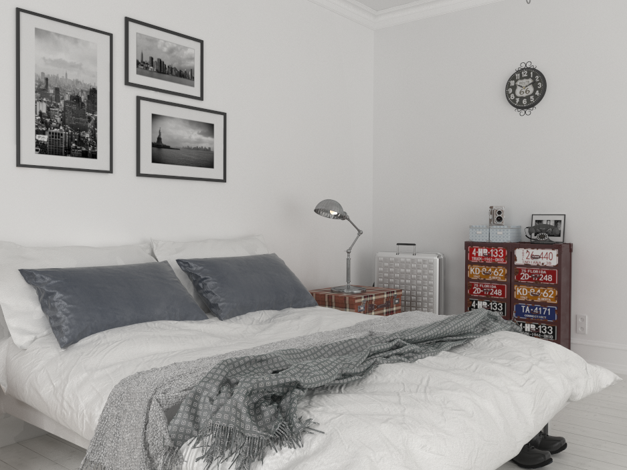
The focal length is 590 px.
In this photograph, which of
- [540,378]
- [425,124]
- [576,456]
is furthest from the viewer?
[425,124]

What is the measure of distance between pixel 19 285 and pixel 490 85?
3.82 metres

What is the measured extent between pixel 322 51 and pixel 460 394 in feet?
11.9

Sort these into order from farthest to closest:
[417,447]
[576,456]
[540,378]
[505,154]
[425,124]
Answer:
[425,124] > [505,154] > [576,456] > [540,378] > [417,447]

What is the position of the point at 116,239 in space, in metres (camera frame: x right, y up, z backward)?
(-1.16, -0.02, -3.51)

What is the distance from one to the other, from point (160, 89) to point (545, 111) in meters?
2.90

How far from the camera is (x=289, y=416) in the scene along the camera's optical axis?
1.74m

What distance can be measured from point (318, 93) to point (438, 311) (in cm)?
208

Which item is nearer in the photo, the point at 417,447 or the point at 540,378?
the point at 417,447

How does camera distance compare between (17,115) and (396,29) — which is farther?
(396,29)

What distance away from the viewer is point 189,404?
1851 mm

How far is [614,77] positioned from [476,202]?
1.38m

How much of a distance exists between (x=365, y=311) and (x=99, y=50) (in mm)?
2440

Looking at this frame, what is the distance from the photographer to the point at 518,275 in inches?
176

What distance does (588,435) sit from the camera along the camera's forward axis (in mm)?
3046

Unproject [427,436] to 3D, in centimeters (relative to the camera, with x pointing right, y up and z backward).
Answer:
(34, -59, -175)

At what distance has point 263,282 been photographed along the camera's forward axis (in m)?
3.55

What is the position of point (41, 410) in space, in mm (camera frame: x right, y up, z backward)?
(-1070, -693, -2357)

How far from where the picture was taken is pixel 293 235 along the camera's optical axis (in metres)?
4.75

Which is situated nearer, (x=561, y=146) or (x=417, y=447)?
(x=417, y=447)

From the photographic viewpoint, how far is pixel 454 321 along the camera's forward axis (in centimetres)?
303

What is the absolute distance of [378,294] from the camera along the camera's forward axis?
4424mm

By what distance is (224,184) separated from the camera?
4162mm
